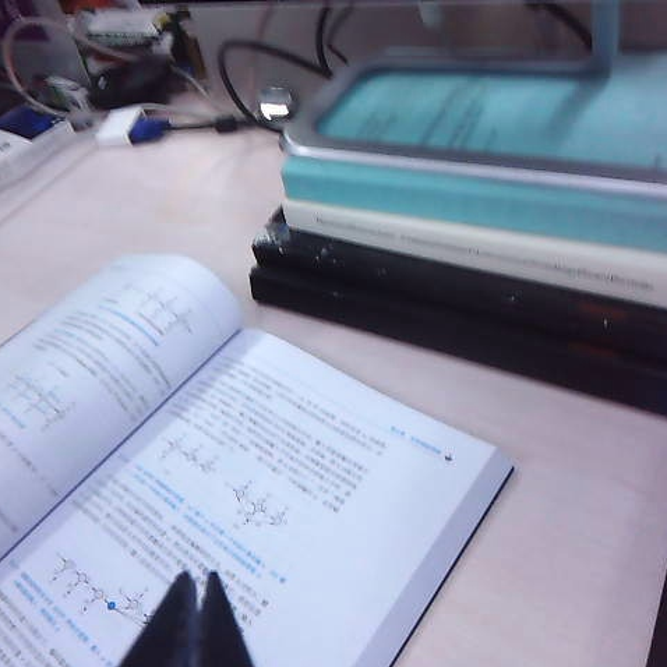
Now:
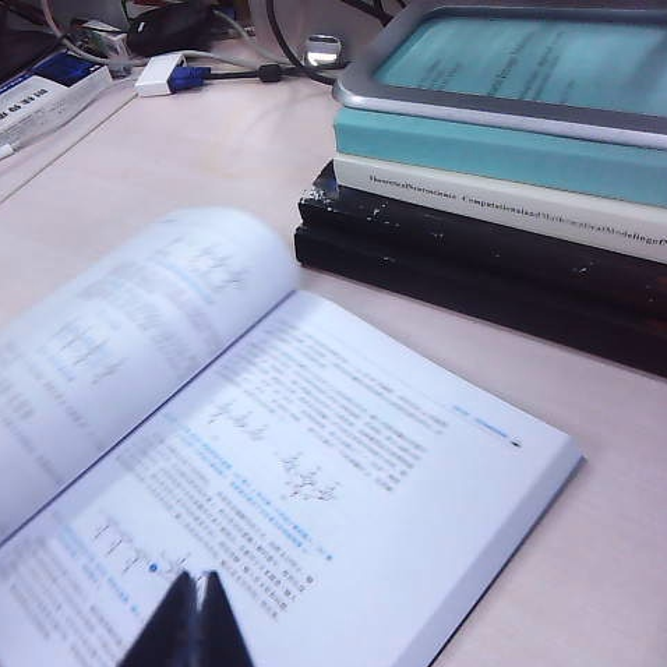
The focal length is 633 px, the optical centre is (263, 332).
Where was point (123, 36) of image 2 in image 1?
[84, 91]
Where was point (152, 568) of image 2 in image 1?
[111, 606]
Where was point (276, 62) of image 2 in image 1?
[231, 114]
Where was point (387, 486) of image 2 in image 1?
[333, 507]
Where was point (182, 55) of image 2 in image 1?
[140, 108]
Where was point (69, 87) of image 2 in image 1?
[31, 139]
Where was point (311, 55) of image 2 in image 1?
[264, 106]
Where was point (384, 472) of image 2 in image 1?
[330, 494]
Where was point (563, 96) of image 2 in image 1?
[487, 144]
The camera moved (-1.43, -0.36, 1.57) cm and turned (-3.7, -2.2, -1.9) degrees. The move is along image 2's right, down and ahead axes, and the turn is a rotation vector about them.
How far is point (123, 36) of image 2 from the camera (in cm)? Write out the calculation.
In image 1: (84, 91)
Lens distortion: small
Without the rotation = (84, 91) rotated by (3.7, 2.2, 1.9) degrees = (114, 40)
Disparity in x = 114 - 123 = -9 px, too small to triangulate
Depth: about 75.6 cm
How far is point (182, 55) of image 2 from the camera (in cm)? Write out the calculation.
In image 1: (140, 108)
Lens distortion: small
Without the rotation = (140, 108) rotated by (3.7, 2.2, 1.9) degrees = (171, 59)
Disparity in x = 171 - 182 = -11 px
Pixels from centre = 171 - 263 = -92 px
Depth = (focal length * move right - pixels from centre * move ahead) / disparity = (633 * (-1.43) - (-92) * 1.57) / (-11) = (-905.19 - (-144.44)) / (-11) = -760.75 / (-11) = 69.2 cm
